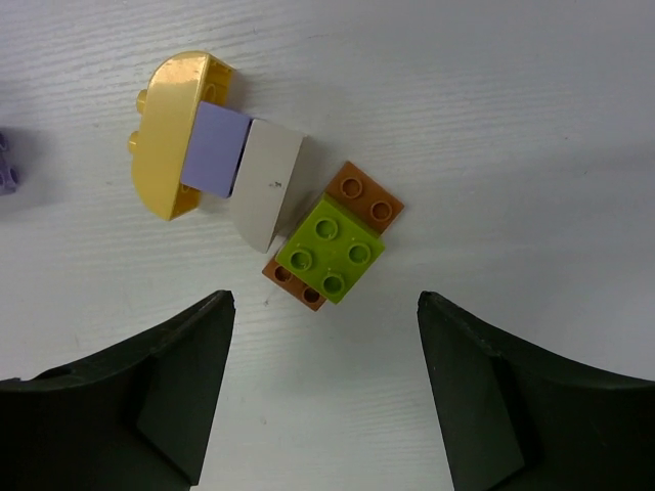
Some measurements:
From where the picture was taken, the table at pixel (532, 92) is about 16.6 cm away.
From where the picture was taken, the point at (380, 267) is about 18.8 cm away.
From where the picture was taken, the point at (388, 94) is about 16.8 cm away.
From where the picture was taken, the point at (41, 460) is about 5.7 cm away.
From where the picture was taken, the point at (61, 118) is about 17.5 cm away.
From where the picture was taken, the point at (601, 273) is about 18.5 cm away.
